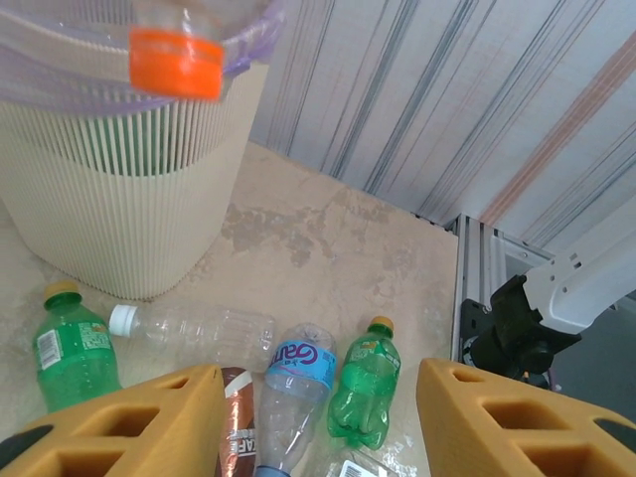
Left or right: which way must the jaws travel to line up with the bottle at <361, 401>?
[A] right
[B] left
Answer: [A]
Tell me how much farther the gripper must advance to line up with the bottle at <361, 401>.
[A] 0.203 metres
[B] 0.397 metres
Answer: [A]
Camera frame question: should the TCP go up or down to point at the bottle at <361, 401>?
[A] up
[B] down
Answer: [B]
